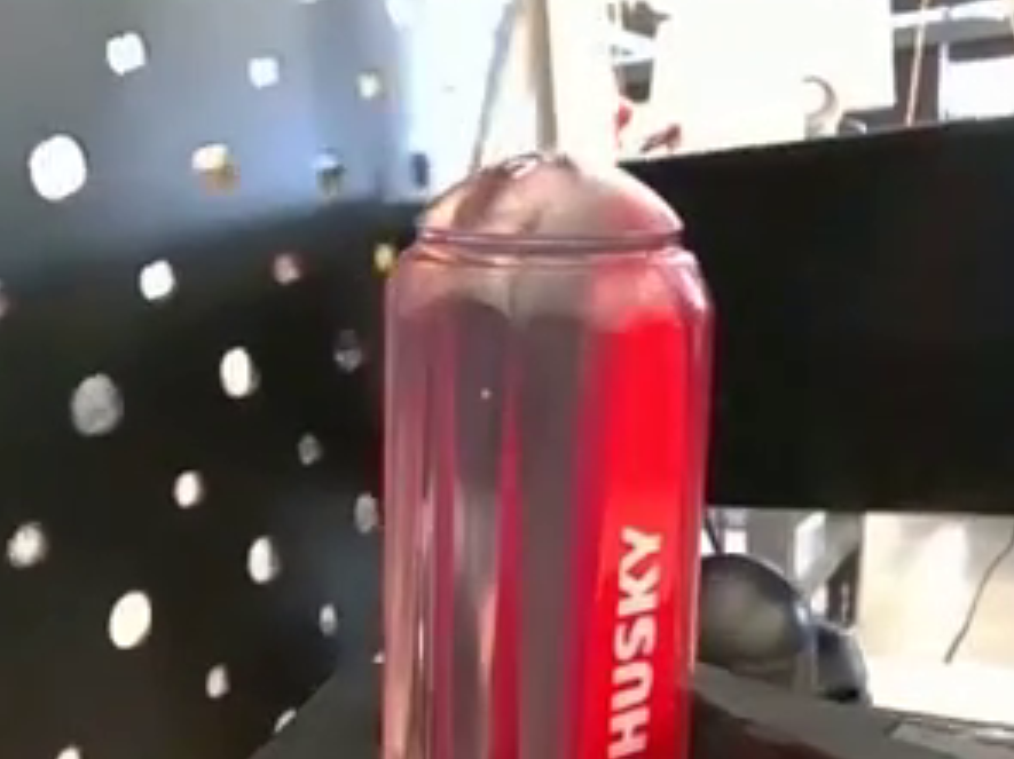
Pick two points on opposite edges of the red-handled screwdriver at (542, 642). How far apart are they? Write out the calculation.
True size ≈ 2.2 cm
Endpoints: (384, 641), (693, 644)
Size in the image = sqrt((693 - 384)^2 + (644 - 641)^2) = 309 px
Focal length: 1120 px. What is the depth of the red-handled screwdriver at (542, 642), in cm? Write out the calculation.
Distance from the camera = focal length * true size / size in the image = 1120 * 2.2 / 309 = 8.0 cm
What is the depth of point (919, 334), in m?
0.152
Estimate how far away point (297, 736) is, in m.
0.086
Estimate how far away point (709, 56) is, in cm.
188.2
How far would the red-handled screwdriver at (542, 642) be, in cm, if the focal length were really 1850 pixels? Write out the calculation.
Distance from the camera = focal length * true size / size in the image = 1850 * 2.2 / 309 = 13.2 cm
